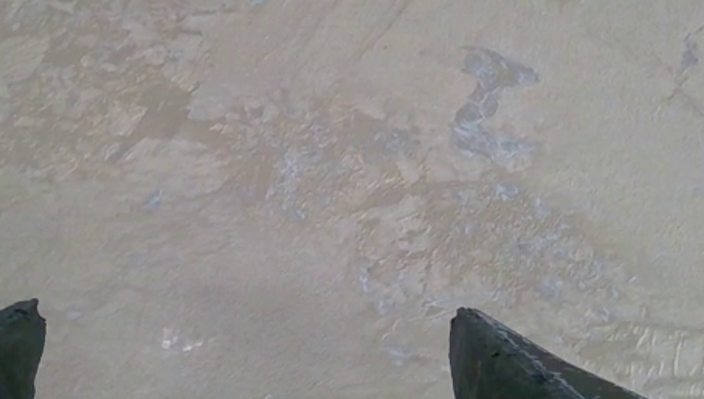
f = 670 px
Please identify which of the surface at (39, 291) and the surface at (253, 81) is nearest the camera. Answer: The surface at (39, 291)
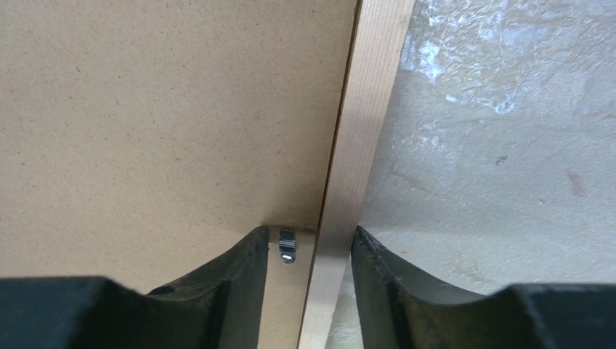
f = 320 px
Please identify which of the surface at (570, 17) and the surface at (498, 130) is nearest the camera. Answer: The surface at (570, 17)
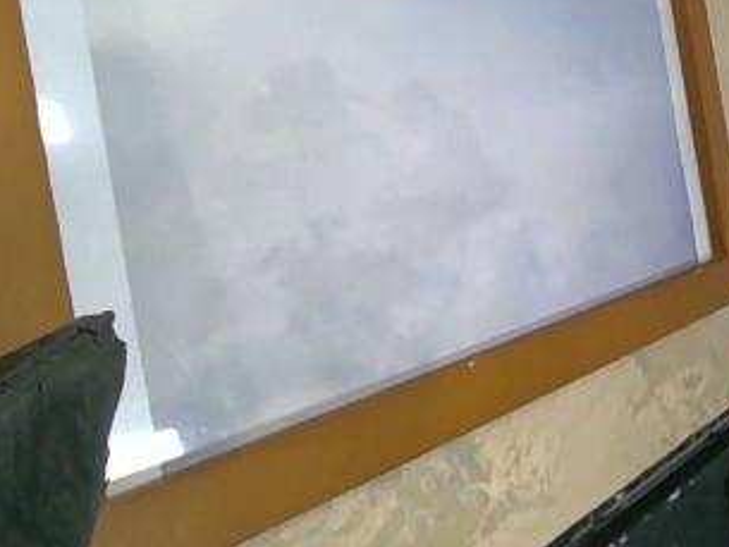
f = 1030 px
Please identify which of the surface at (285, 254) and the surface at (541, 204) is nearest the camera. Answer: The surface at (285, 254)
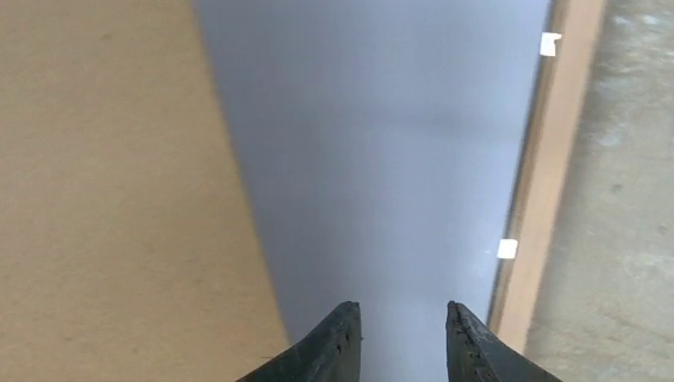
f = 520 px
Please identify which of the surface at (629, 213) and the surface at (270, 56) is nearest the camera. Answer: The surface at (629, 213)
